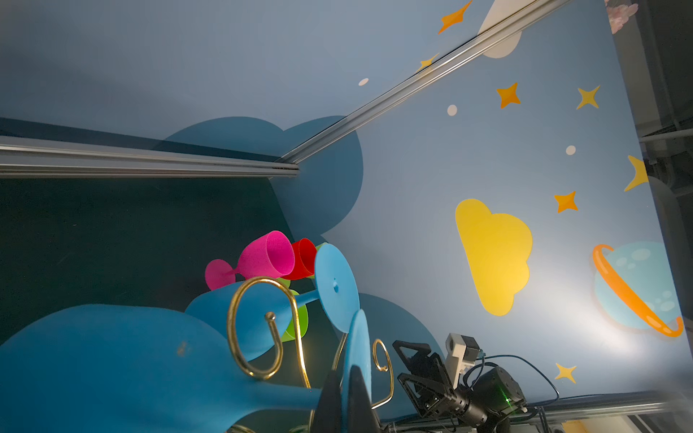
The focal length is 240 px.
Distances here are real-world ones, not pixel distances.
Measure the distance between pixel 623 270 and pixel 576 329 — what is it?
0.620 feet

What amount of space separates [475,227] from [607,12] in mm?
504

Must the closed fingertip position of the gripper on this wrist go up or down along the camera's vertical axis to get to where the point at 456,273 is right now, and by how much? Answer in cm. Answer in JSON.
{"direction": "down", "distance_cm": 4.5}

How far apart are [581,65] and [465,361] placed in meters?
0.685

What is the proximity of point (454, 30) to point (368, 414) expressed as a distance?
0.671 metres

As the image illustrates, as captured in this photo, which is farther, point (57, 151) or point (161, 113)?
point (161, 113)

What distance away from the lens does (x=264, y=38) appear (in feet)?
0.993

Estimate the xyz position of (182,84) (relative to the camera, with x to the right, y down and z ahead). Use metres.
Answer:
(-0.206, -0.189, 0.315)

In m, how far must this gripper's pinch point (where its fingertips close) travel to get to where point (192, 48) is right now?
0.349

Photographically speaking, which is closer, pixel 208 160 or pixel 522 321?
pixel 208 160

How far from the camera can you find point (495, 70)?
24.16 inches

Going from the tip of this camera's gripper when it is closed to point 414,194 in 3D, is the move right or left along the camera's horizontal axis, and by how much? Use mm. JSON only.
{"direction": "right", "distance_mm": 225}

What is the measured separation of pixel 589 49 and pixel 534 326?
672 mm

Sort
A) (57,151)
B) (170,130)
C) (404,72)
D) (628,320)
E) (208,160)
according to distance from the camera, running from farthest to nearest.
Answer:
(628,320)
(404,72)
(208,160)
(170,130)
(57,151)

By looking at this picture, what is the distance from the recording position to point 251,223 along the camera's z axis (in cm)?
66.2

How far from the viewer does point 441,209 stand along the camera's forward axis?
73.0cm

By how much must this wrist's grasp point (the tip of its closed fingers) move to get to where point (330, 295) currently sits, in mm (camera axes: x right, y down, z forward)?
(-8, -9, 106)

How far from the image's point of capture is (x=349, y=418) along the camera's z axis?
0.069 meters

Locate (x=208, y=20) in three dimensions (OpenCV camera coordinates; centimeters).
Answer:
(-13.5, -21.0, 24.8)

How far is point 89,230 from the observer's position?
0.346 metres

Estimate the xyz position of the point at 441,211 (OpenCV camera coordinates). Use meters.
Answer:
(0.304, -0.080, 0.731)

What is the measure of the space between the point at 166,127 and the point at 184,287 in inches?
10.00

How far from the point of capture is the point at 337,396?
7.7 cm

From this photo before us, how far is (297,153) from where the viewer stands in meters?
0.797

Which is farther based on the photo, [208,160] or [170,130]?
[208,160]

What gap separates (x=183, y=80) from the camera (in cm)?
31.1

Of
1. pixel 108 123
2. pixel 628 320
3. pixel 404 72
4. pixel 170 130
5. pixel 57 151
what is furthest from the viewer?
pixel 628 320
